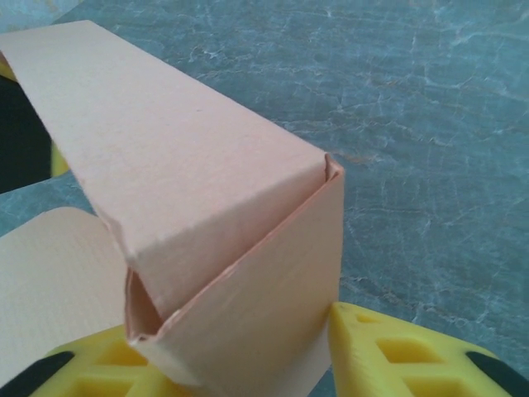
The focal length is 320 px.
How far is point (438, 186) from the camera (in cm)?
23.4
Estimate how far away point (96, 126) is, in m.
0.075
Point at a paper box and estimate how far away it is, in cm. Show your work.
Location: (219, 207)
Endpoints: (110, 234), (310, 145)
Span in the image = sqrt((310 - 110)^2 + (234 - 145)^2) = 219 px
Actual span ≈ 4.1 cm
Distance from the camera = focal length * actual span / span in the image = 320 * 4.1 / 219 = 6.0 cm
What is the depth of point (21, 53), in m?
0.112
